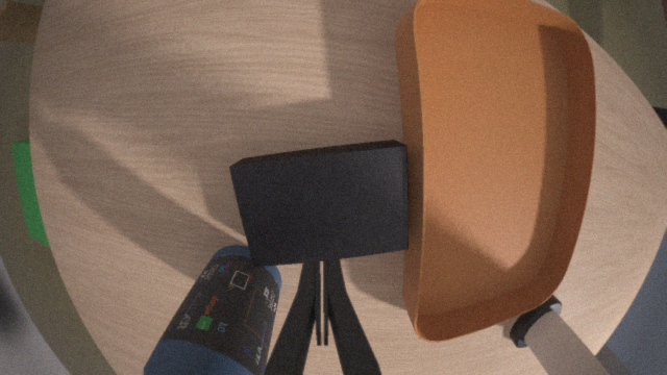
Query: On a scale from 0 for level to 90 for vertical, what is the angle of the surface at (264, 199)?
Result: 0 degrees
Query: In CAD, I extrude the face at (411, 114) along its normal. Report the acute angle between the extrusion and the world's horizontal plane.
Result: 0 degrees
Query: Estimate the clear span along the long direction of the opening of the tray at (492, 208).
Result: 28 cm
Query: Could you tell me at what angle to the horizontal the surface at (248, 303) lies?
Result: 90 degrees
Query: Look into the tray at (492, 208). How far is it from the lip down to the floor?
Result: 4 cm
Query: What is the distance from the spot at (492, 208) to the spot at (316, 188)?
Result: 15 cm
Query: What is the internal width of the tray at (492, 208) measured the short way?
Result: 18 cm
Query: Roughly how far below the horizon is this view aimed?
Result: 73 degrees
